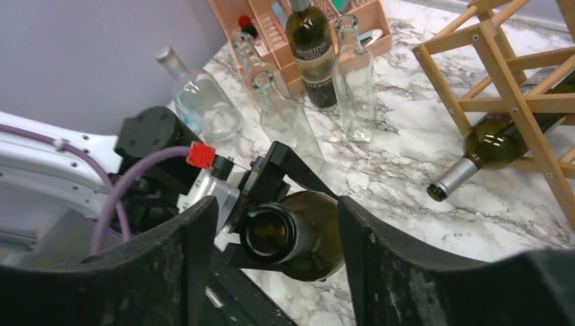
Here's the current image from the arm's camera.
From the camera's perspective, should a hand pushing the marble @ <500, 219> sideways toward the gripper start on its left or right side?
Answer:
Right.
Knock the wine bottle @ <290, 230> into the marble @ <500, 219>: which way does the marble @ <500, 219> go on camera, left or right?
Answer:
Right.
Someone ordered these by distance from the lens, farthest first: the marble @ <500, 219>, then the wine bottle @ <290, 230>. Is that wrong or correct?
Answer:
Correct.
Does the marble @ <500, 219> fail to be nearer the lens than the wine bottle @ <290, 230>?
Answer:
Yes.
